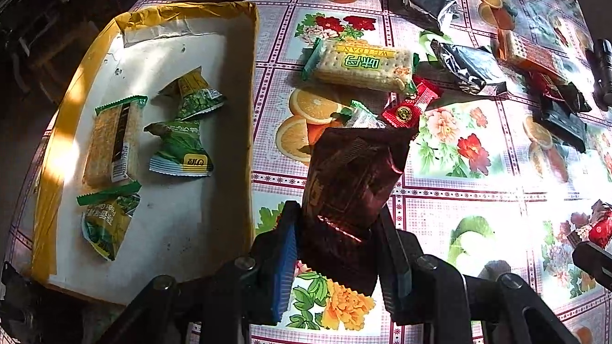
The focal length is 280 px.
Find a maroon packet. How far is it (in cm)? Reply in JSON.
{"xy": [355, 166], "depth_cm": 10.2}
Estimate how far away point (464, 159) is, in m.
0.236
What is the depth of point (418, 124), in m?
0.236
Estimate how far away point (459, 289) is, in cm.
6.3
